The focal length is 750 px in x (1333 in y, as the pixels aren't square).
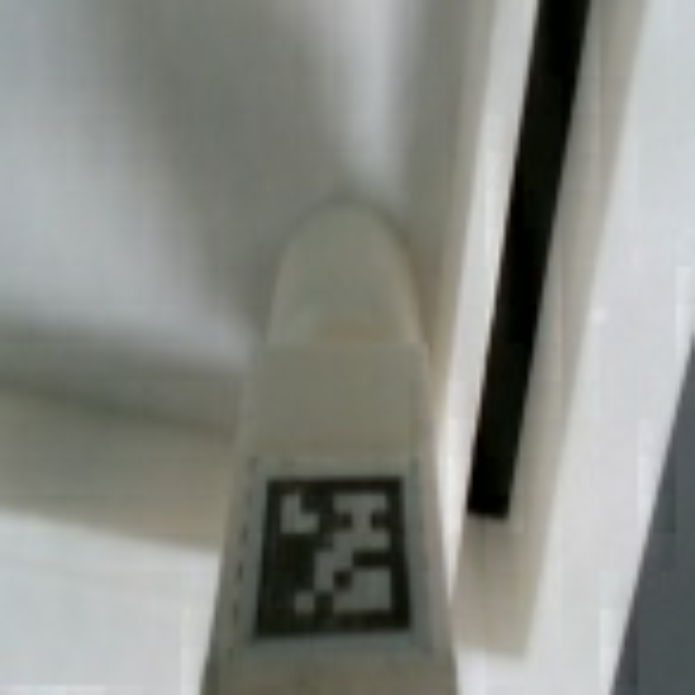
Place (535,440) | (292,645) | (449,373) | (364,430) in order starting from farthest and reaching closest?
(535,440), (449,373), (364,430), (292,645)

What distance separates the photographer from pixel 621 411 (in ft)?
0.457

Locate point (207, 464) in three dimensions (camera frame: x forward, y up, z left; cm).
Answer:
(16.8, -1.4, 3.1)

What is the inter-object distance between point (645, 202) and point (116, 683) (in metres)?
0.119

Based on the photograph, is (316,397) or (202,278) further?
(202,278)

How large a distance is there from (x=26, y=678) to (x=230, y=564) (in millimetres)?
83

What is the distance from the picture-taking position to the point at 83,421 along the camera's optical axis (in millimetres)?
170

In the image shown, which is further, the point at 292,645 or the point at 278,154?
the point at 278,154

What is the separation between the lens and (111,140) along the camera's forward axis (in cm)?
15.8

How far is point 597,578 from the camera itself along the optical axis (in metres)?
0.150

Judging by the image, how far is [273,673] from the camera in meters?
0.091

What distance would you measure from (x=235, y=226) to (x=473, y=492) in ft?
0.215

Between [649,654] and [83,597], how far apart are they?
0.138 metres

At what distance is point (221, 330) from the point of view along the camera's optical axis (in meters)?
0.168

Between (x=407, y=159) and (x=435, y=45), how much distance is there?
1.4cm

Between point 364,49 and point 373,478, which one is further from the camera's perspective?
point 364,49

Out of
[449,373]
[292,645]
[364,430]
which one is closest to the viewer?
[292,645]

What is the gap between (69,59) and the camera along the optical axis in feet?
0.507

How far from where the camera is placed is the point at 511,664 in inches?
6.15

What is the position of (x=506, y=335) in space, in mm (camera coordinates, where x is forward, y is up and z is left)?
(167, 2, -36)

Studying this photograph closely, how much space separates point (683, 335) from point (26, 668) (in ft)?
0.451

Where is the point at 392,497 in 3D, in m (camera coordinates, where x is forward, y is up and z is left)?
(0.109, -0.012, -0.007)

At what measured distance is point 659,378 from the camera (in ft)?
0.449
